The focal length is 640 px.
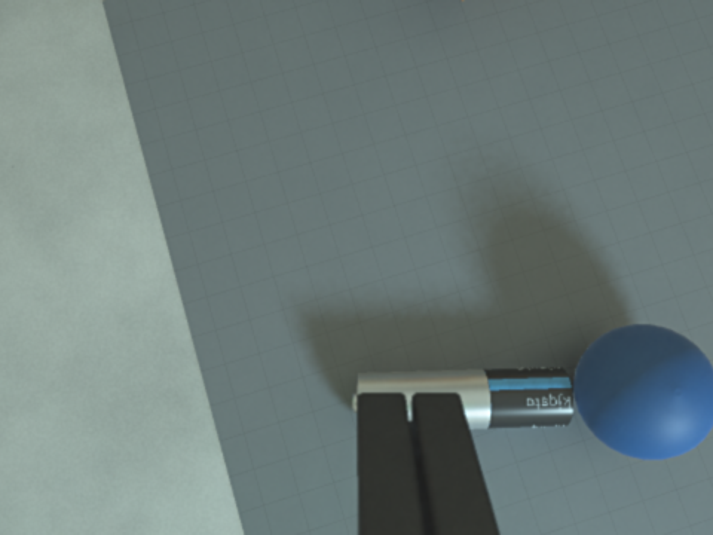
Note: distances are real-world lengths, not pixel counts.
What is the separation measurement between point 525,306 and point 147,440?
132mm

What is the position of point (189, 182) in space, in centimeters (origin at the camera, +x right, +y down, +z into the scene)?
(-5.8, -3.0, 22.0)

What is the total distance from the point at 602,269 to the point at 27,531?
20.5cm

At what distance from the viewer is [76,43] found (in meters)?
0.228

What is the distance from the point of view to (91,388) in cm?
20.8

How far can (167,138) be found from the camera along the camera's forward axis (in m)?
0.223

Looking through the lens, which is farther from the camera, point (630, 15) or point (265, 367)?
point (630, 15)

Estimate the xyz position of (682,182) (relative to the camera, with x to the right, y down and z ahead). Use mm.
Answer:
(114, -30, 224)

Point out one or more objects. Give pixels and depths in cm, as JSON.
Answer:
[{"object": "ball", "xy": [646, 391], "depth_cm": 17.3}, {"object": "battery", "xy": [487, 394], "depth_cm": 19.2}]

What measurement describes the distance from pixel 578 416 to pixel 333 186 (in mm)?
112

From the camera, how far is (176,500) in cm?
20.3

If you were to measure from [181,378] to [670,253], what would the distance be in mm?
170

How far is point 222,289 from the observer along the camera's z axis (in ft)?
0.702

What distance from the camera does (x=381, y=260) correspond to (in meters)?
0.217

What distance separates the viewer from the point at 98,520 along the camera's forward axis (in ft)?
0.660

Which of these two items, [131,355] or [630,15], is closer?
[131,355]

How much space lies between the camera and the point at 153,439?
0.206 metres
